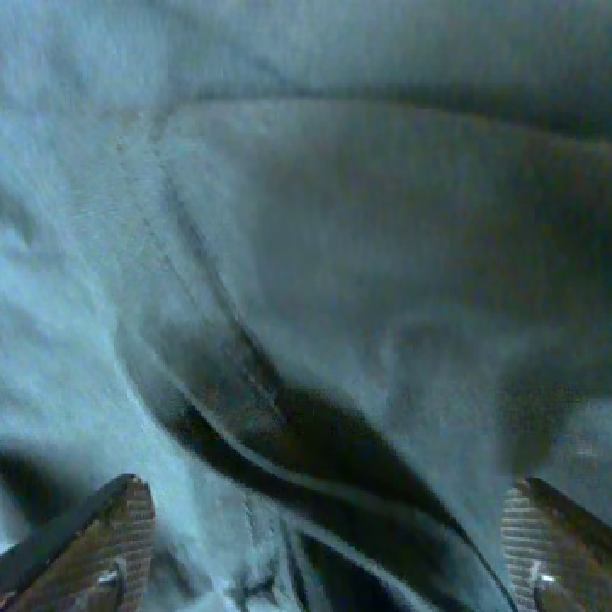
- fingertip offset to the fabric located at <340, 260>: 0 cm to the right, 3 cm up, 4 cm forward.
